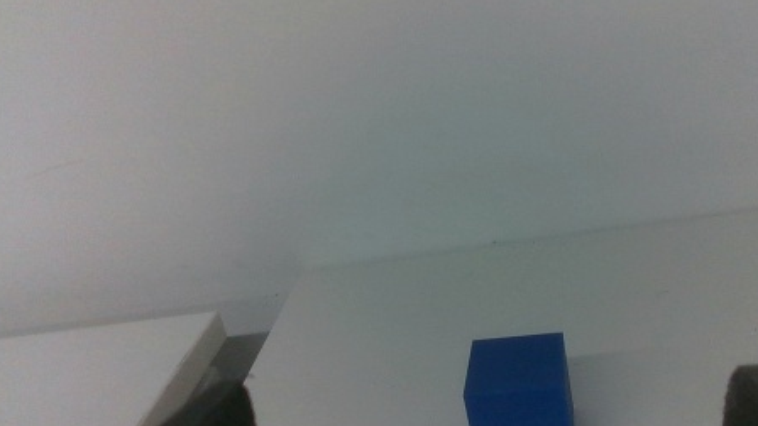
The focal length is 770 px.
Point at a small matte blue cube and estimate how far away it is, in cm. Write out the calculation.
Position in the image: (521, 403)
Opposite edges: (466, 409), (571, 400)
Span in the image = √((571 − 466)² + (409 − 400)²) = 105 px
Physical span ≈ 5.1 cm
Distance = focal length × physical span ÷ span in the image = 770 × 5.1 ÷ 105 = 37.4 cm
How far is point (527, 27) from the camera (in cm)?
57.0
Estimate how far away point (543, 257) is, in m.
0.609
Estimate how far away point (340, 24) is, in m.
0.574
